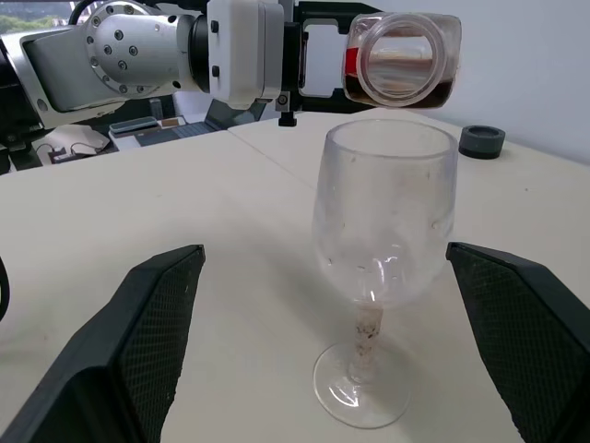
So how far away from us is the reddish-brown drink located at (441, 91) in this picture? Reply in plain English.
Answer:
In camera coordinates, the reddish-brown drink located at (441, 91) has a depth of 7 inches.
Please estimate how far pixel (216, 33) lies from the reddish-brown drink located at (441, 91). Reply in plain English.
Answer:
Measured in 3D, the distance from pixel (216, 33) to the reddish-brown drink located at (441, 91) is 5 inches.
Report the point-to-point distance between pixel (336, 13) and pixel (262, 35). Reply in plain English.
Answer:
Between pixel (336, 13) and pixel (262, 35), the distance is 2 inches.
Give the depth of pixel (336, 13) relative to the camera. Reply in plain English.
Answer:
The depth of pixel (336, 13) is 8 inches.
